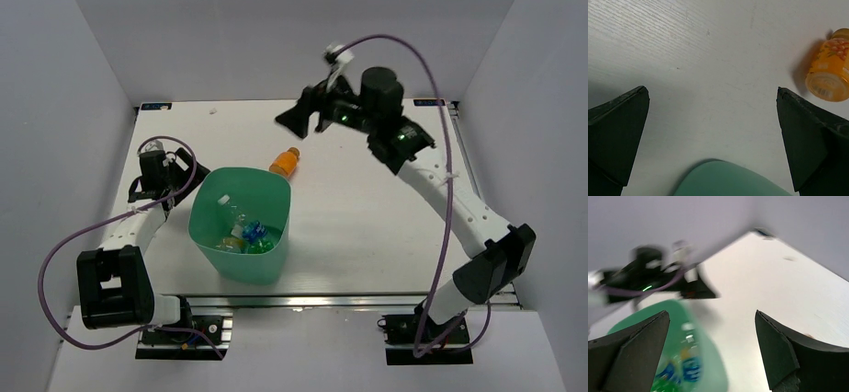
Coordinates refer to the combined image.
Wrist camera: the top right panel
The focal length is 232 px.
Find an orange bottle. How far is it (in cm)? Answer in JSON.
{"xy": [834, 66], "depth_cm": 31.7}
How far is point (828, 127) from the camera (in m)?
0.081
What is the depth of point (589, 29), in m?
0.192
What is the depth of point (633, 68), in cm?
21.7
